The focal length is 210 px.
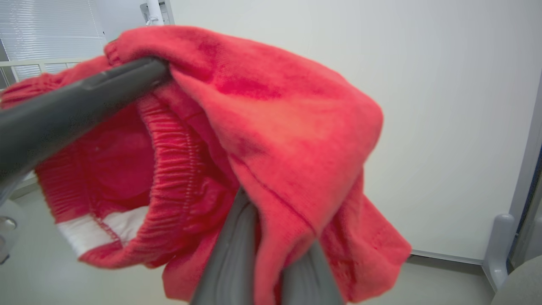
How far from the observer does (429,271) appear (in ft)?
2.084

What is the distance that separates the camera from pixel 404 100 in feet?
1.659

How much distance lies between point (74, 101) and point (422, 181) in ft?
2.276

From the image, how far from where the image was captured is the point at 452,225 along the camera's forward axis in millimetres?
557

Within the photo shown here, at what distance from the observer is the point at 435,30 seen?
1.416 feet

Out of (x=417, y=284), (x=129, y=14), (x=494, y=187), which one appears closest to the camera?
(x=494, y=187)

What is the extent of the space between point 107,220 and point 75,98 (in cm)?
6.3

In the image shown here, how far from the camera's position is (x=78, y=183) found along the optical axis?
0.309 feet

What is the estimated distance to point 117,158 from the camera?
96mm

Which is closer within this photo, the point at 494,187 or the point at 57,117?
the point at 57,117

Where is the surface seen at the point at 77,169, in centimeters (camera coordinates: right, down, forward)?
(-8.8, 0.8, 9.3)

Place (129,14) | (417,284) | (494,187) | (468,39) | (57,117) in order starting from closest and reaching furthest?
(57,117) → (468,39) → (494,187) → (417,284) → (129,14)

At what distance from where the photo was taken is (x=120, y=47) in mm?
80

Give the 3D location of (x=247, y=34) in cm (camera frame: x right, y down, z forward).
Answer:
(-6.4, -35.5, 61.7)

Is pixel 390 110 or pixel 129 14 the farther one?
pixel 129 14

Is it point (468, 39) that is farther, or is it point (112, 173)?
point (468, 39)

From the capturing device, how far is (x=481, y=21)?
0.391 m

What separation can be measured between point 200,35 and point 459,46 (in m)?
0.586

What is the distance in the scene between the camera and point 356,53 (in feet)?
1.689

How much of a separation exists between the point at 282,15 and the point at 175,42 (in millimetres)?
587

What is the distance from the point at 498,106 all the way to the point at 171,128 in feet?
2.141

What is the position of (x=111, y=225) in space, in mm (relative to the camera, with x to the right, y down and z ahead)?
(-75, 35, 97)

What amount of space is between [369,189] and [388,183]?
0.187 feet
